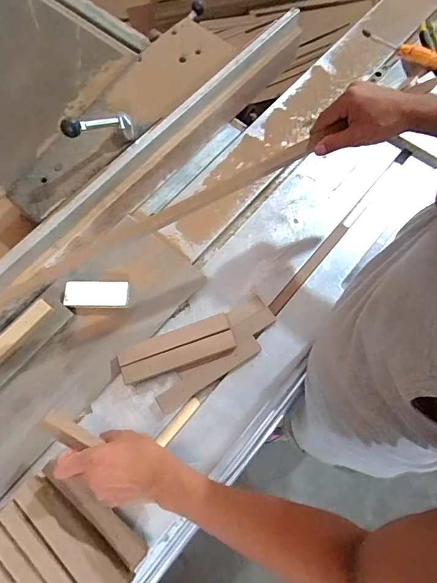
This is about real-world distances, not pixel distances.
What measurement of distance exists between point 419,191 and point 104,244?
1.876ft

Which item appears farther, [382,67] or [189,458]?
[382,67]

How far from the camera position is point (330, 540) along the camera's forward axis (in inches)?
14.11

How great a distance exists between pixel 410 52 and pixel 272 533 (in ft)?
2.645

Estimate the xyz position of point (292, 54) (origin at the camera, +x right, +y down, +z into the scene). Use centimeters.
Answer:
(15.5, -49.2, 78.8)

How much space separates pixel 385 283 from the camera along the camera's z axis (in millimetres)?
298

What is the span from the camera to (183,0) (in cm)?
169.0

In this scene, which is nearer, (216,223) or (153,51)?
(216,223)

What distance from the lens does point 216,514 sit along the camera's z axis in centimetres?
38.9

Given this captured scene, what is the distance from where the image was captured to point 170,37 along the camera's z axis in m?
0.751

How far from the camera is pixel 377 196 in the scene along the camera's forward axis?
0.692 metres

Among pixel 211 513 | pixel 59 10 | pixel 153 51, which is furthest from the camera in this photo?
pixel 59 10

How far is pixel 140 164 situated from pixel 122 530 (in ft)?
1.779

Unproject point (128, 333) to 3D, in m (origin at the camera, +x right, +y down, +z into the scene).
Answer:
(-0.142, 0.066, 0.596)

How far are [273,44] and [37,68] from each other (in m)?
0.478

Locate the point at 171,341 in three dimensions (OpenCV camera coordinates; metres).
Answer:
(-0.072, 0.076, 0.575)

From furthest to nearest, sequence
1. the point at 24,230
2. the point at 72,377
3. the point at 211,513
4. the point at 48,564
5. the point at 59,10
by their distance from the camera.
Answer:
the point at 59,10 → the point at 24,230 → the point at 72,377 → the point at 48,564 → the point at 211,513

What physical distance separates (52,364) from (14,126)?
50.3 cm

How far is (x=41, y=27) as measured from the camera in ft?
2.696

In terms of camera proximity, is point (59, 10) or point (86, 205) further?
point (59, 10)

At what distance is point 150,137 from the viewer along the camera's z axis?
0.629 metres

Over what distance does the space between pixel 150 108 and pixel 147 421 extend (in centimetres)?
55.6

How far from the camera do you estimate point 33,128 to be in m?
0.765
